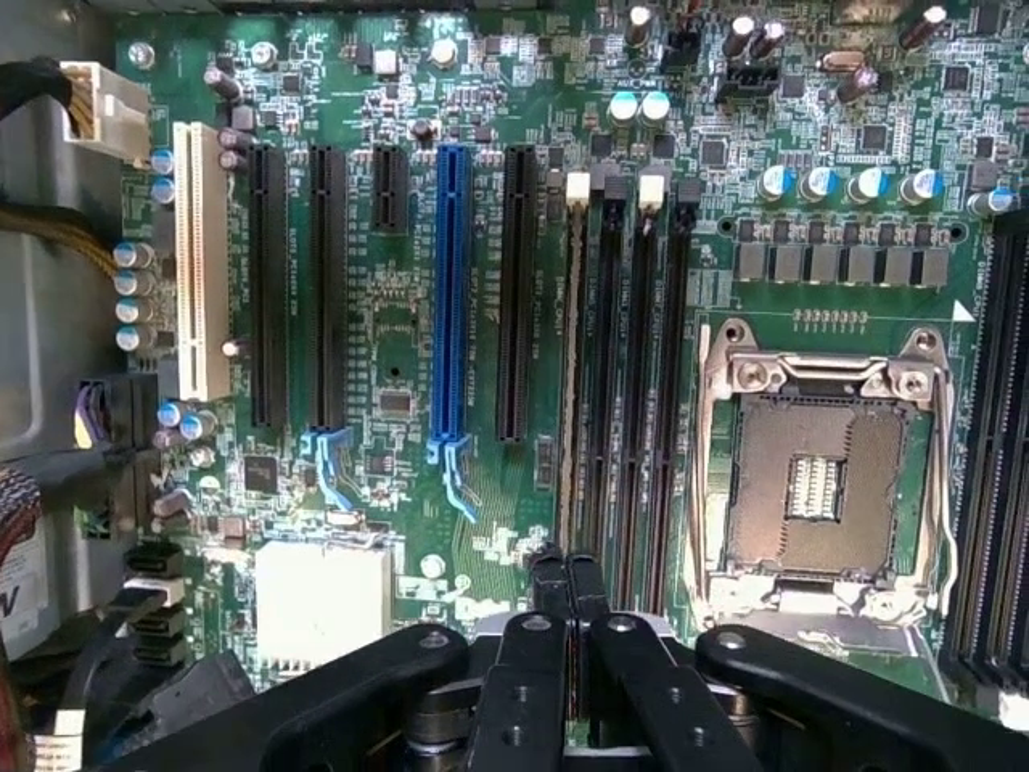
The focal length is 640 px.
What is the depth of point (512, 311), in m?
0.194
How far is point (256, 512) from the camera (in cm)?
22.1
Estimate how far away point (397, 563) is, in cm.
21.7
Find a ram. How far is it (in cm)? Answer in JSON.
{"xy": [573, 353], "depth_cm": 19.9}
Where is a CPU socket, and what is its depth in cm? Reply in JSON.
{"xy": [814, 484], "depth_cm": 19.7}
